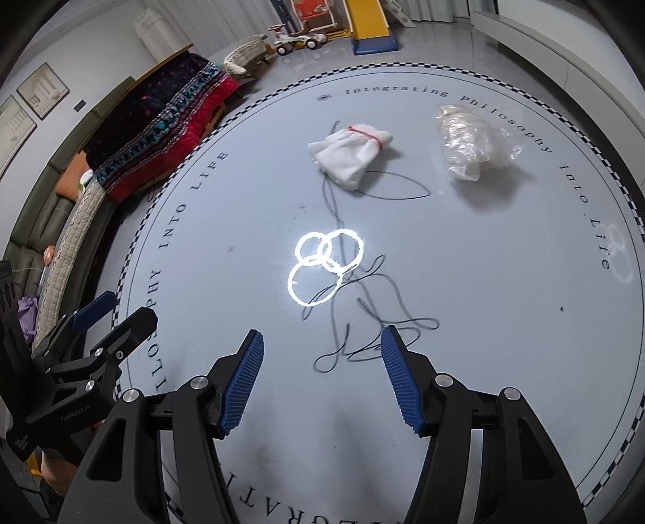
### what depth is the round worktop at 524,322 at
0.136 m.

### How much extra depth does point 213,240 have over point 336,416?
Roughly 0.115 m.

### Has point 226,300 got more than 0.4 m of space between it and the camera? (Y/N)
N.

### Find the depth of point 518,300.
Roughly 0.144 m.

